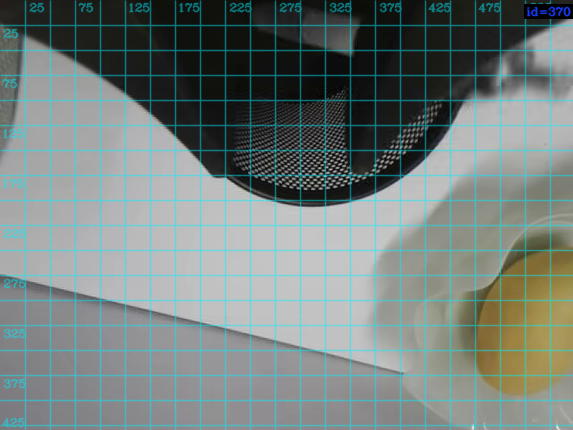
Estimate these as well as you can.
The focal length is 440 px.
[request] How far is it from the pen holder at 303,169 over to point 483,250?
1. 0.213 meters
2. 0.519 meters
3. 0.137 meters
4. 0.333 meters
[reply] 3
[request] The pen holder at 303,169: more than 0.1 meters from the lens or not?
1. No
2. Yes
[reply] 2
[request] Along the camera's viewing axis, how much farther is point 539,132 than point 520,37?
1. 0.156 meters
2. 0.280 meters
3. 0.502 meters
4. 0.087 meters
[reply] 1
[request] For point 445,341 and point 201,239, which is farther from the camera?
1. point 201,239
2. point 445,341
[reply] 2
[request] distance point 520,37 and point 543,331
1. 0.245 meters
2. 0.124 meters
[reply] 1
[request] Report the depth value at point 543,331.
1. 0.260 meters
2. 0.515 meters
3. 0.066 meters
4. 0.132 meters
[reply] 1
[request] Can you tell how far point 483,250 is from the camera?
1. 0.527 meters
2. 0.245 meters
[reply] 2
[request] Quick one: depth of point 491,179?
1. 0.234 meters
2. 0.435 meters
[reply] 1
